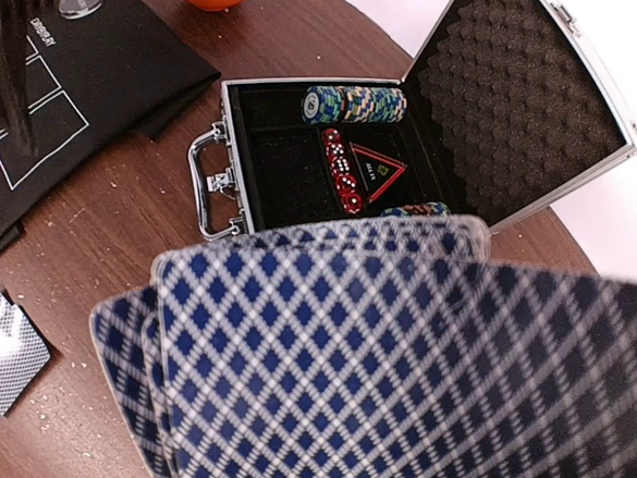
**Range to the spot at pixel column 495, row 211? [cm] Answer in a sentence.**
The distance from the camera to the spot at pixel column 495, row 211 is 31.8 cm.

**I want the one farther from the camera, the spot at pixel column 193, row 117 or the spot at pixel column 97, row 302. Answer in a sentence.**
Of the spot at pixel column 193, row 117 and the spot at pixel column 97, row 302, the more distant from the viewpoint is the spot at pixel column 193, row 117.

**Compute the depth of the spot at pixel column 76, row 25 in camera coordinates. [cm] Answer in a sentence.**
In this image, the depth of the spot at pixel column 76, row 25 is roughly 32.4 cm.

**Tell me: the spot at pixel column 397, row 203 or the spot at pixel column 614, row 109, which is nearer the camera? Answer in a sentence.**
When the spot at pixel column 397, row 203 and the spot at pixel column 614, row 109 are compared by distance to the camera, the closer is the spot at pixel column 614, row 109.

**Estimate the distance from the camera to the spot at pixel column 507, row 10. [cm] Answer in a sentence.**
The photo places the spot at pixel column 507, row 10 at a depth of 23.6 cm.

